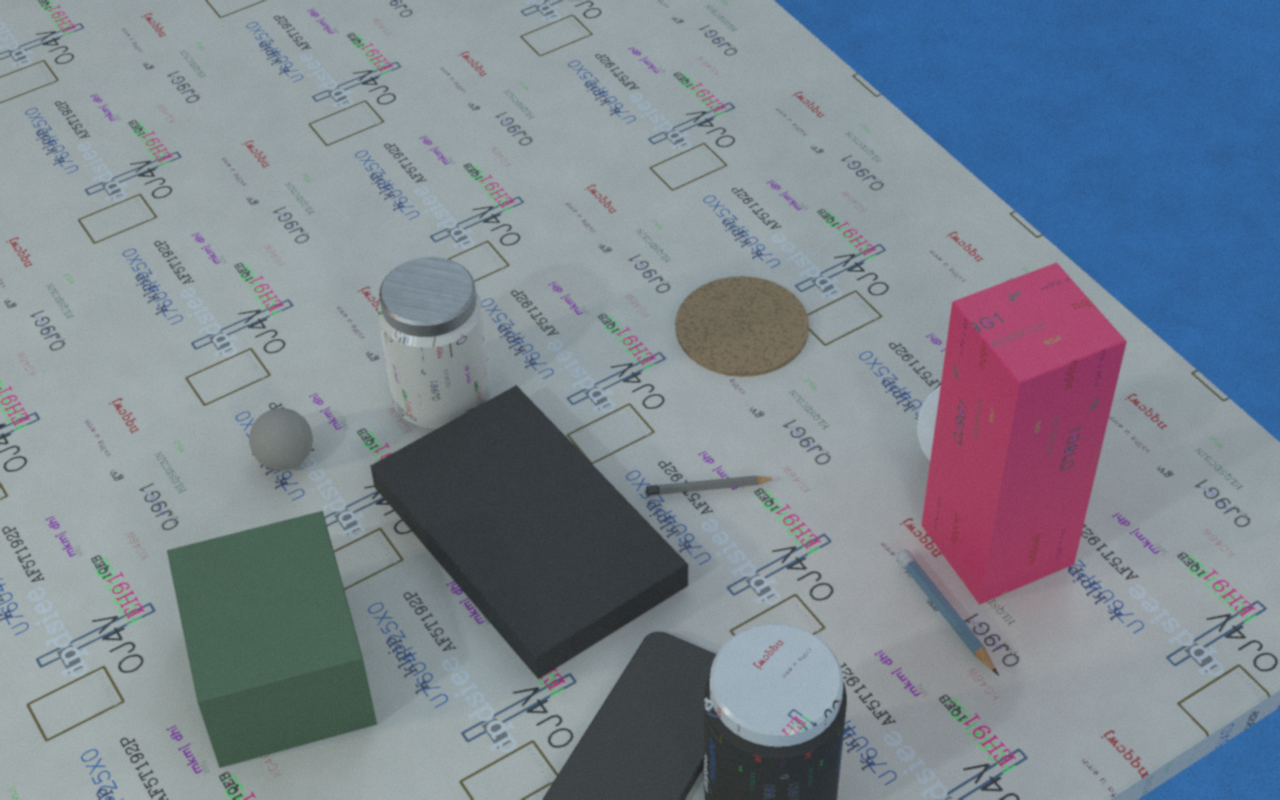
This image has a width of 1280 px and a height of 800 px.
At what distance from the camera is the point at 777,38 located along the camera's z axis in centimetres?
168.1

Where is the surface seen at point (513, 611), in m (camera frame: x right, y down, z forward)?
(-0.080, 0.133, 1.268)

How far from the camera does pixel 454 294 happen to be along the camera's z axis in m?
1.34

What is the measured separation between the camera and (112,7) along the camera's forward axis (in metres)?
1.73

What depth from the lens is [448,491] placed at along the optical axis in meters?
1.33

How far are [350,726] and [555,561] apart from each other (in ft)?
0.55

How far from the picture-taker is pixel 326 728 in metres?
1.23

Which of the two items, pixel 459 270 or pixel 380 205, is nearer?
pixel 459 270

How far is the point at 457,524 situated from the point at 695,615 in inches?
6.55

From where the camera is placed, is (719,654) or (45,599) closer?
(719,654)

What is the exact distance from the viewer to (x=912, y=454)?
4.524ft

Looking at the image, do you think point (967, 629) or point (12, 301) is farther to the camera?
point (12, 301)

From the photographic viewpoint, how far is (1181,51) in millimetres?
2828

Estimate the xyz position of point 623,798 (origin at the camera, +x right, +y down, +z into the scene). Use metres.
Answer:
(-0.010, 0.237, 1.196)

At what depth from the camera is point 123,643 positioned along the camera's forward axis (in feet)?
4.22

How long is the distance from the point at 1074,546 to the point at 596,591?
30.9cm

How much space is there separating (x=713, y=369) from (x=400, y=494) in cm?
24.8
